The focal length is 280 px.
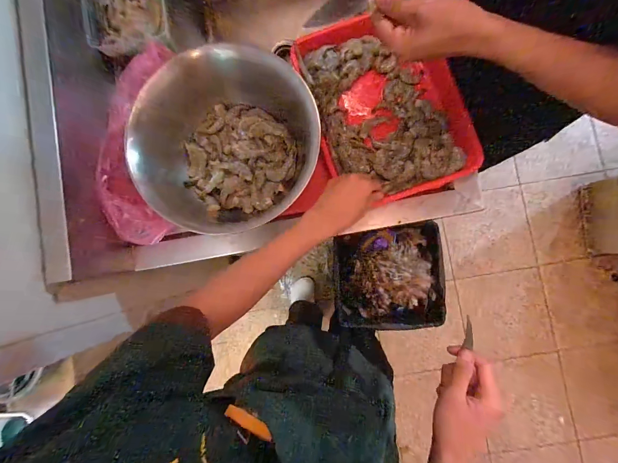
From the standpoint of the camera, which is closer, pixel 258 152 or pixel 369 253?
pixel 258 152

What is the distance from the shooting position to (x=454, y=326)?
1.32 m

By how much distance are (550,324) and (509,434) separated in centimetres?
55.9

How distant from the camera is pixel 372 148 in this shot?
21.90 inches

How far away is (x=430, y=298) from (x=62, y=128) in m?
0.98

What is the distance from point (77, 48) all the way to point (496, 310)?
5.724ft

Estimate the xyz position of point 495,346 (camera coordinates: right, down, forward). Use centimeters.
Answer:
(90.4, 56.1, 137.3)

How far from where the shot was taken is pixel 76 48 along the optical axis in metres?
0.50

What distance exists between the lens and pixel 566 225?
1401 millimetres

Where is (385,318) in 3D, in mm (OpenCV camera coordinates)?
(247, 281, 916)

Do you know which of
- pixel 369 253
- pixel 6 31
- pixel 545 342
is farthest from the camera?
pixel 545 342

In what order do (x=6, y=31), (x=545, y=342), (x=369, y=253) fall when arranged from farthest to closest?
1. (x=545, y=342)
2. (x=369, y=253)
3. (x=6, y=31)

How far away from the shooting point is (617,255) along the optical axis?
4.497 feet

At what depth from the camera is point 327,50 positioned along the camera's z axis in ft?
1.84

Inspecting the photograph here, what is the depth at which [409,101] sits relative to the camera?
1.835 feet

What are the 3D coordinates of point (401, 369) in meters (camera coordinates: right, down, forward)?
(0.428, 0.636, 1.306)

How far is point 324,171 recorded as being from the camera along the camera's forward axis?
20.82 inches

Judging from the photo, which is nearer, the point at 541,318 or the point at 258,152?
the point at 258,152

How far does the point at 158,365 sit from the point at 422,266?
79.4 centimetres

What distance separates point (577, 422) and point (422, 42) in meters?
1.86

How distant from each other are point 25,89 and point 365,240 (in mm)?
831

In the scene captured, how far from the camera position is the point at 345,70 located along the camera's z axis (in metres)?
0.57

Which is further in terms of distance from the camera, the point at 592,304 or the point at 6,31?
the point at 592,304
